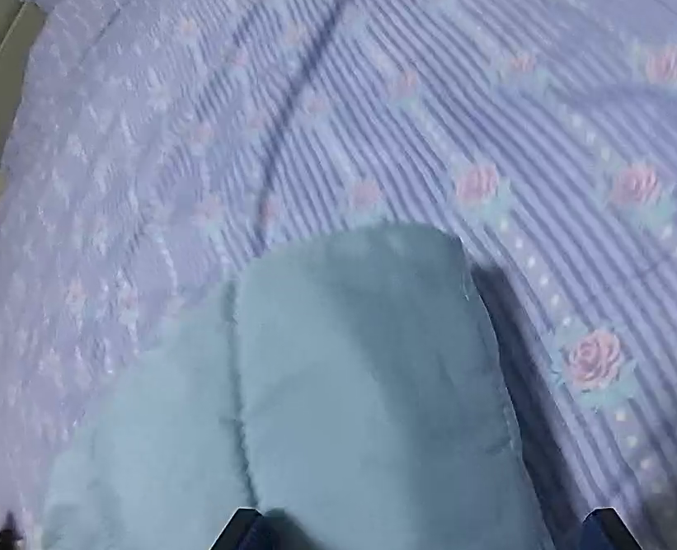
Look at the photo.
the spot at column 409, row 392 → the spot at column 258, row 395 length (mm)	42
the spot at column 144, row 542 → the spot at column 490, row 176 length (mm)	192
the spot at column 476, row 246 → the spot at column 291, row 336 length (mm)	96
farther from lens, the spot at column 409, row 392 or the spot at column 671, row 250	spot at column 671, row 250
